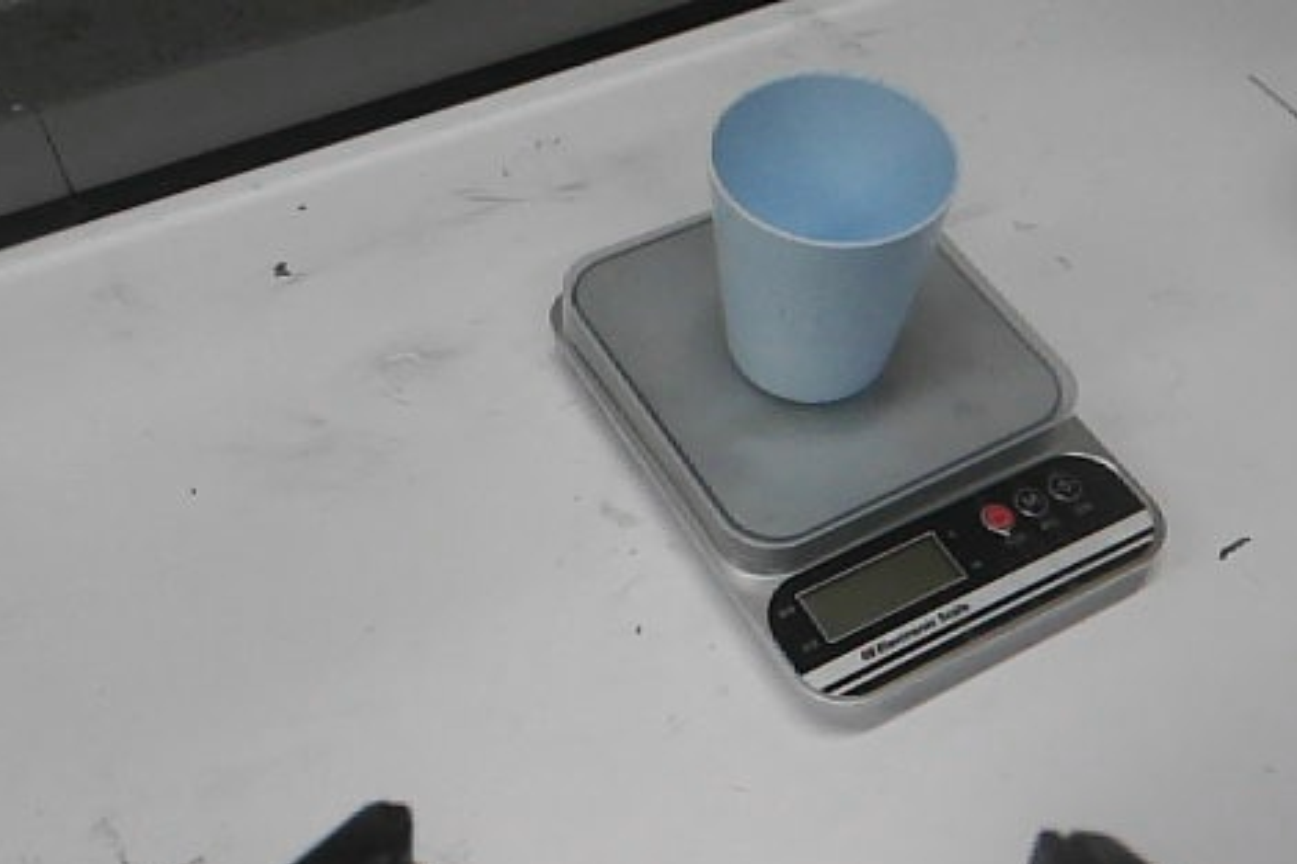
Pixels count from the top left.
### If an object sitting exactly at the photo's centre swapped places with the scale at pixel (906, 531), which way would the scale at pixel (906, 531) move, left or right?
left

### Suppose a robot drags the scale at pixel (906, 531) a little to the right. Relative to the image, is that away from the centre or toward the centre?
away from the centre

